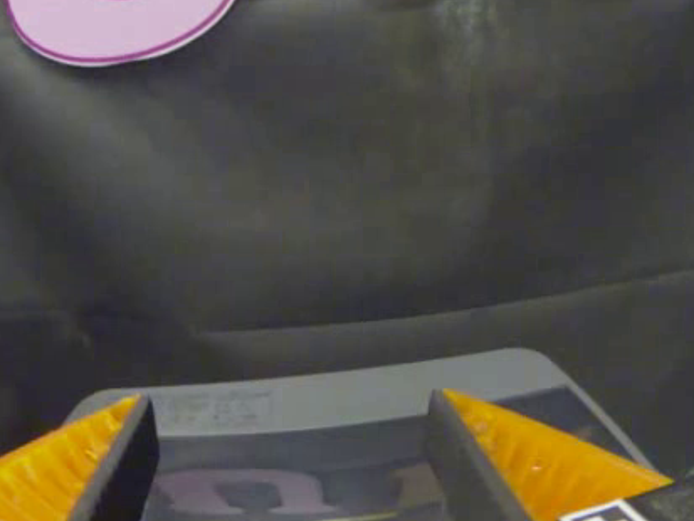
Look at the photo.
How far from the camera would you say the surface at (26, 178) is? It's about 51.0 centimeters away.
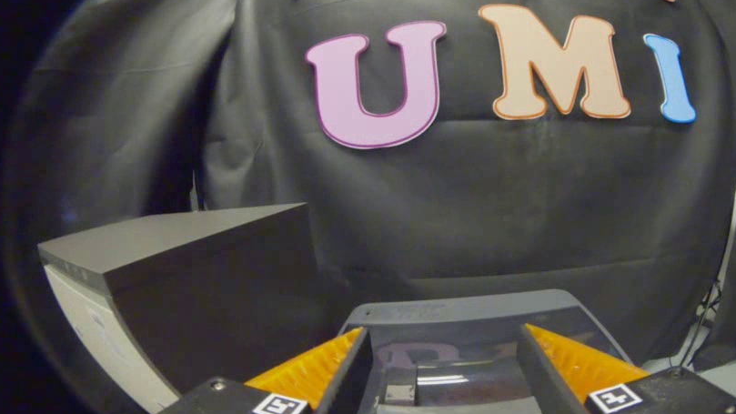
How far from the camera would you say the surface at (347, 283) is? It's about 69.3 centimeters away.
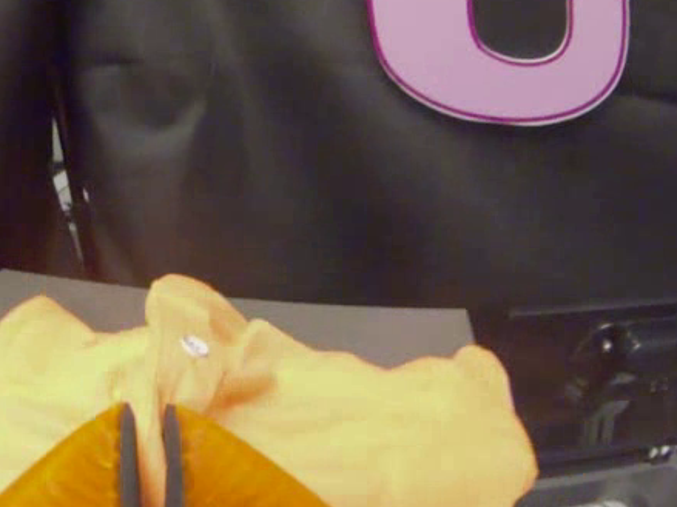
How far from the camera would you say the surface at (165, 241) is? It's about 55.2 centimeters away.
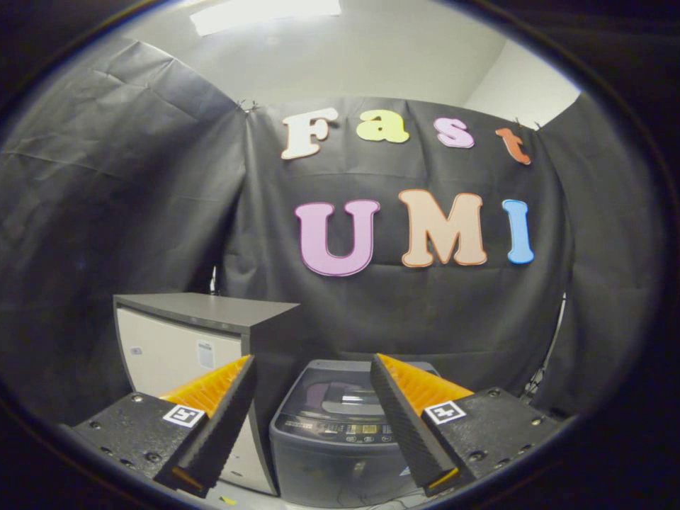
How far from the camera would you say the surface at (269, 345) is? It's about 38.0 centimeters away.
